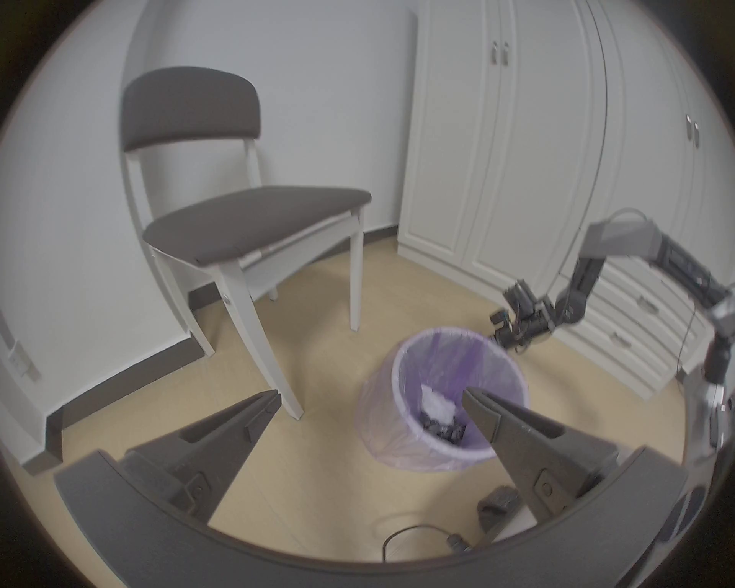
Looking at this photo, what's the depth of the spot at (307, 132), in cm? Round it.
66 cm.
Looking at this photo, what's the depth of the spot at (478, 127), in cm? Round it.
56 cm.
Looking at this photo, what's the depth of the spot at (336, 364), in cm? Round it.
55 cm.
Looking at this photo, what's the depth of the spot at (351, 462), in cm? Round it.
34 cm.
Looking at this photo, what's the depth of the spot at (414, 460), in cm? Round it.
23 cm.
